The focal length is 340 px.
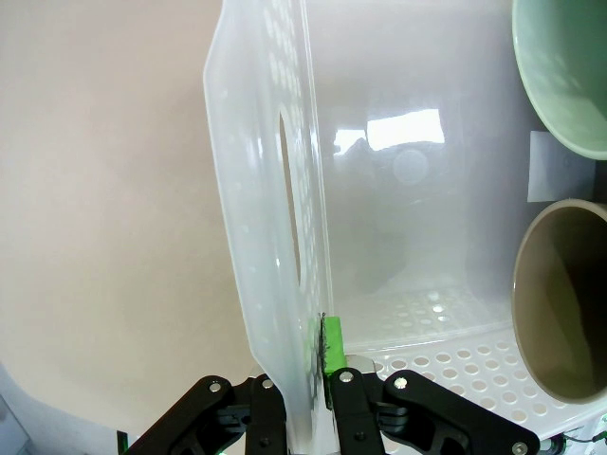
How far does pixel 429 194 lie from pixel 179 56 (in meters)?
0.157

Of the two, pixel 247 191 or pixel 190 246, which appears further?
pixel 190 246

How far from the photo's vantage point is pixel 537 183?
0.599ft

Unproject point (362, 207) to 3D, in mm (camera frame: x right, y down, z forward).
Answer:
(34, -15, 194)

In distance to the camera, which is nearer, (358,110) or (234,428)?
(234,428)

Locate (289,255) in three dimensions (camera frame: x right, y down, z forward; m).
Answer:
(-0.003, 0.006, 0.085)

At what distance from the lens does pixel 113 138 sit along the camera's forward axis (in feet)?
0.574

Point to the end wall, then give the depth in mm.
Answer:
(266, 190), 74 mm

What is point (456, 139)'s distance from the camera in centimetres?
17.8

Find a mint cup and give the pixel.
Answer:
(569, 77)

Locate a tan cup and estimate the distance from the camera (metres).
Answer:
[569,303], 0.169 metres

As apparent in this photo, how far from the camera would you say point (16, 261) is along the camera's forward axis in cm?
22.5

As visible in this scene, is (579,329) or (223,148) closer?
(223,148)

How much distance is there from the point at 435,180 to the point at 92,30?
0.224m

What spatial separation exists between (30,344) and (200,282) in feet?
0.813

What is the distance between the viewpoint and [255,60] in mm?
68

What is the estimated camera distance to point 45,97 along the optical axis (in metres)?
0.170

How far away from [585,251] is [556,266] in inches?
0.96

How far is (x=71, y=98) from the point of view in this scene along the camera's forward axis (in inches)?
6.64

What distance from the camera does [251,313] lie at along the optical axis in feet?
0.263
